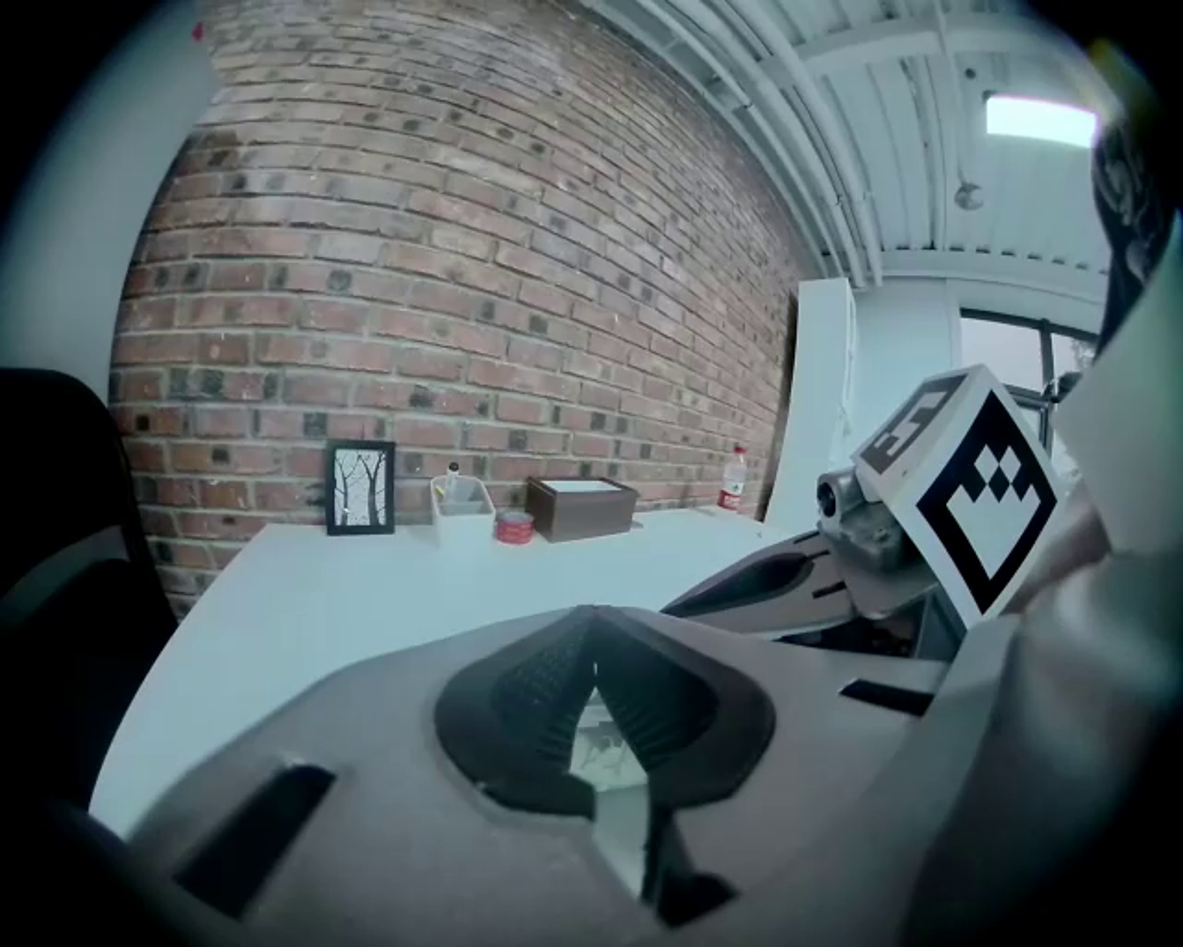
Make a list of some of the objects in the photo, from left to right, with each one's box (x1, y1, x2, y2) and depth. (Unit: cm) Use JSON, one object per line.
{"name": "black picture frame", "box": [325, 440, 396, 536], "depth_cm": 34.4}
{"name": "white basket", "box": [431, 475, 495, 547], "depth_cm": 39.3}
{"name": "red round container", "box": [495, 510, 534, 544], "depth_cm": 45.7}
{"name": "brown tissue box", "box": [525, 477, 638, 542], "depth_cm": 48.5}
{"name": "plastic bottle", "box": [717, 446, 747, 510], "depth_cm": 78.1}

